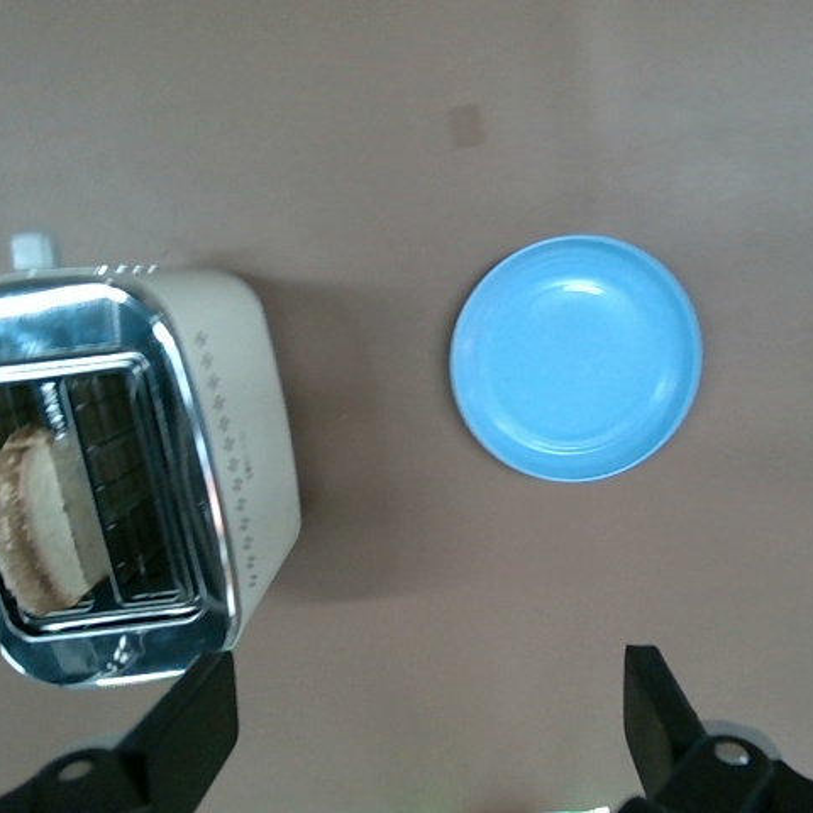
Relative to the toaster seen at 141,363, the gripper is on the right.
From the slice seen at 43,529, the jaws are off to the right as seen in the photo.
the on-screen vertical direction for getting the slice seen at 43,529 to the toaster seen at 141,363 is up
